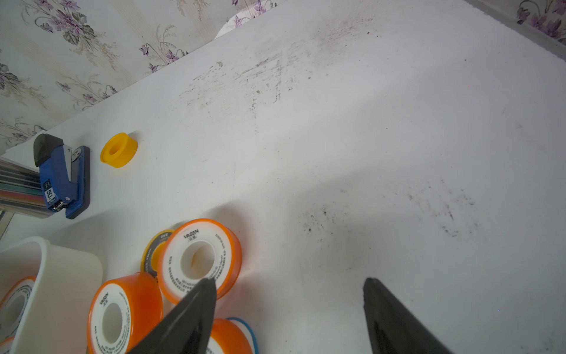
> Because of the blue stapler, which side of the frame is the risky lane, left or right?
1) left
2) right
1)
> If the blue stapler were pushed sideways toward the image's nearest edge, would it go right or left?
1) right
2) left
2)
